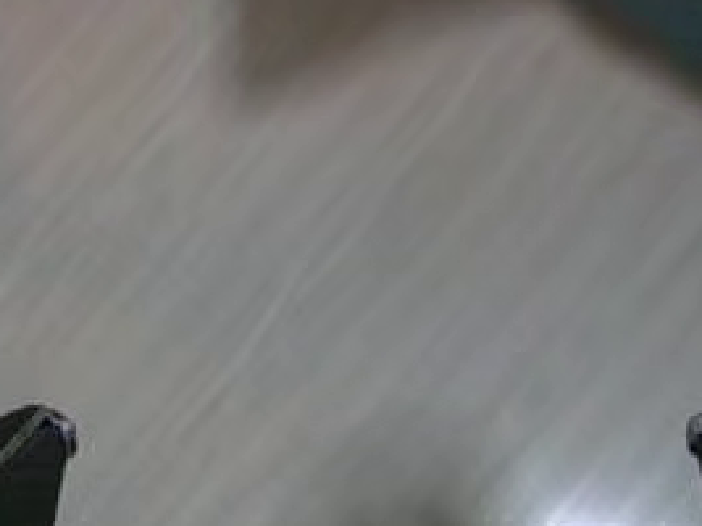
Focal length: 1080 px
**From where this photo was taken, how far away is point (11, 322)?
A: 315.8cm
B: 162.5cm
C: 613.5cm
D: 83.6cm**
D: 83.6cm

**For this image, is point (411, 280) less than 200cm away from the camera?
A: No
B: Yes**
B: Yes

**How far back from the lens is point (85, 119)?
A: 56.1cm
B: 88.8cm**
B: 88.8cm

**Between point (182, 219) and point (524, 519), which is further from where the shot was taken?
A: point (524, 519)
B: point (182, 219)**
B: point (182, 219)

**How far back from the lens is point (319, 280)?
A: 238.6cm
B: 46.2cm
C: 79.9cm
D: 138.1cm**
C: 79.9cm

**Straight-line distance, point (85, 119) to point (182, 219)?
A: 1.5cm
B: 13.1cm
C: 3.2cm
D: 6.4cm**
B: 13.1cm

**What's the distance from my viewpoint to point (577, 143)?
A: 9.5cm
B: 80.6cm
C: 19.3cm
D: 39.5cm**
B: 80.6cm

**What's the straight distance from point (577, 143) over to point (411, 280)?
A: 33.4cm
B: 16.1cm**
B: 16.1cm

